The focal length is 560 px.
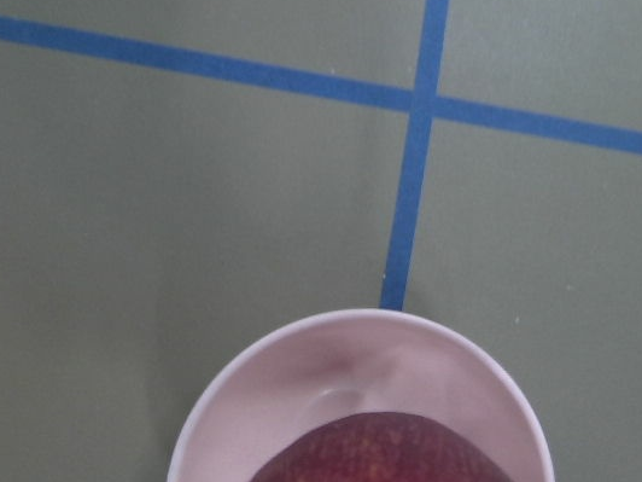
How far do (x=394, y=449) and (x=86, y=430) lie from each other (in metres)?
0.13

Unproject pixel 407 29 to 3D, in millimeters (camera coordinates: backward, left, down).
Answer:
(-229, -35, -86)

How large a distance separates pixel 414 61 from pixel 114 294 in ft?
0.50

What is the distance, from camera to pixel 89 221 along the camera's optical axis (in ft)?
0.73

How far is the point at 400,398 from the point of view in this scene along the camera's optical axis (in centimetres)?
20.8

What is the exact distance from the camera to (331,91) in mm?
227

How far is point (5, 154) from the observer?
0.22 metres

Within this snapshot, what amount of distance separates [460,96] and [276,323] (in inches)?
4.64

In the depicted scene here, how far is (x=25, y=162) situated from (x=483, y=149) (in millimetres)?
181

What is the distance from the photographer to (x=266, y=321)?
0.22 metres

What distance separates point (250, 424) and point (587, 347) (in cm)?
13.7

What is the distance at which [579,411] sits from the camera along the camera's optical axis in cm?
22.2

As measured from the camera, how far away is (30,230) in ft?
0.72

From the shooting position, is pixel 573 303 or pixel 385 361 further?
pixel 573 303

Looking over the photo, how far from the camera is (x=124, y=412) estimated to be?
21.8cm

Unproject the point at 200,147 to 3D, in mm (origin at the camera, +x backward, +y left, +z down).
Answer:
(-224, 47, -37)

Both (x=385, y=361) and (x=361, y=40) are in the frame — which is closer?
(x=385, y=361)

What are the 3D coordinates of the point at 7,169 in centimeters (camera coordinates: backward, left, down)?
(-22.2, 12.1, -2.8)

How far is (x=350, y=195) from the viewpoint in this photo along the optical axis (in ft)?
0.74

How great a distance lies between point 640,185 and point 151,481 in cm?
22.9
